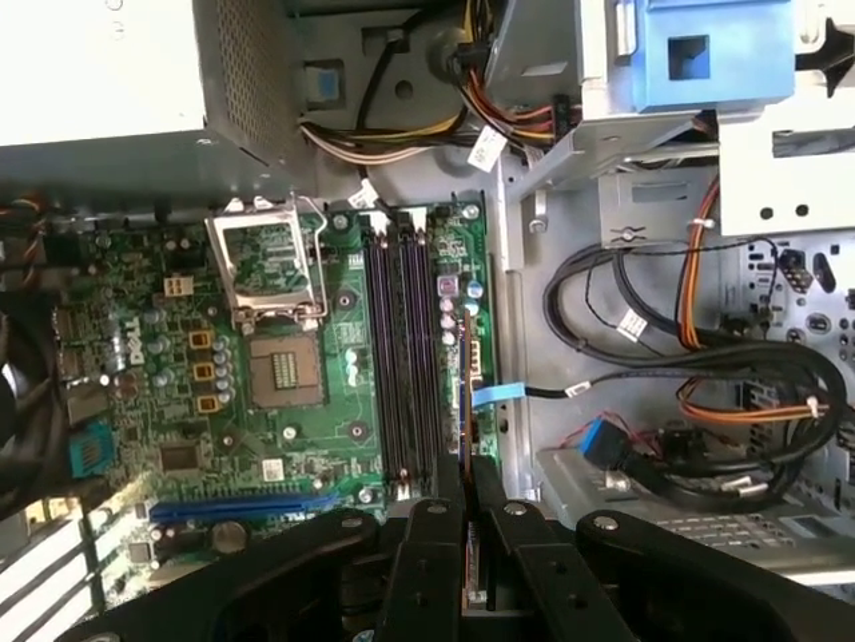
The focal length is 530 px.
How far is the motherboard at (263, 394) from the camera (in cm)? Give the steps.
Real size ~ 22.4 cm
Opposite edges: (107, 414), (493, 365)
Size in the image = sqrt((493 - 107)**2 + (414 - 365)**2) = 389 px
Depth = focal length * real size / size in the image = 530 * 22.4 / 389 = 30.5 cm
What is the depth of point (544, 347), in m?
0.31
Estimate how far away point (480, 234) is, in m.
0.29
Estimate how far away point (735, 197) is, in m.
0.15
